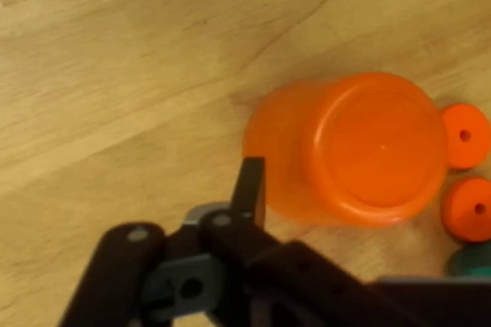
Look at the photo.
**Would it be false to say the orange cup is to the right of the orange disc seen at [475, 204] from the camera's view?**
yes

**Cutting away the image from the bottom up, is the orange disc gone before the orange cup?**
yes

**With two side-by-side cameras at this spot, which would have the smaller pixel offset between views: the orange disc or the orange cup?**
the orange disc

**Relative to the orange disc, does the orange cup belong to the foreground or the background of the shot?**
the foreground

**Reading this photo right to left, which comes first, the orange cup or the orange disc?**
the orange disc

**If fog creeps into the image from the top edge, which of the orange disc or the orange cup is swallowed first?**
the orange cup

